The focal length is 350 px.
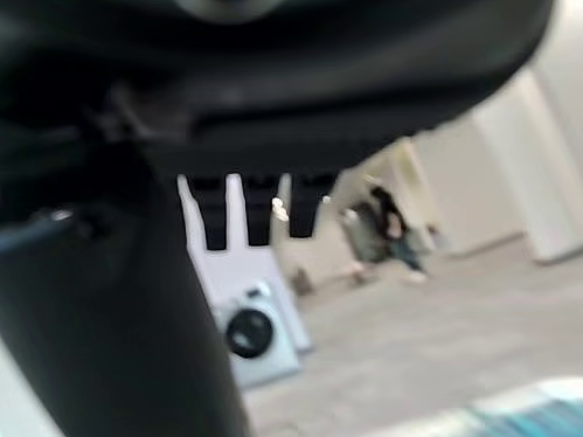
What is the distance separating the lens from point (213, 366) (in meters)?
0.092

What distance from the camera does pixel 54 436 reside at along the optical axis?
25.8 centimetres

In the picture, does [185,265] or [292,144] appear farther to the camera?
[185,265]

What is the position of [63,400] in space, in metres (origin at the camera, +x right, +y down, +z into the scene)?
(-0.050, 0.040, 0.071)

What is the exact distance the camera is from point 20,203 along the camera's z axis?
64mm

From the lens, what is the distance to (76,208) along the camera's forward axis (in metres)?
0.065

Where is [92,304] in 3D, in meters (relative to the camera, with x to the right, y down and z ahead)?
(-0.042, 0.018, 0.070)

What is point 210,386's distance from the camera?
0.301 feet

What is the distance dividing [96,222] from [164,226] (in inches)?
0.62

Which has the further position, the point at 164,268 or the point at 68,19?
the point at 164,268

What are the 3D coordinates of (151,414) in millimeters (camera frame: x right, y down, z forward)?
(-34, 48, 80)

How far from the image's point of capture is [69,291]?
0.067 metres

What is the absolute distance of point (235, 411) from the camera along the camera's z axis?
95 millimetres

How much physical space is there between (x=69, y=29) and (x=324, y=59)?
3.3 cm

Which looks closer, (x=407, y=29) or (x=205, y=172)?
(x=407, y=29)

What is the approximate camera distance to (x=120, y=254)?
0.072 metres

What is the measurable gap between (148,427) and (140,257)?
0.042 meters

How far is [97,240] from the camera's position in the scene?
0.068 m

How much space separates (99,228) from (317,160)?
0.045 meters

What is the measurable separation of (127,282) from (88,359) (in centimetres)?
1.9

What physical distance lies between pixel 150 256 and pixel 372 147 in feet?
0.175
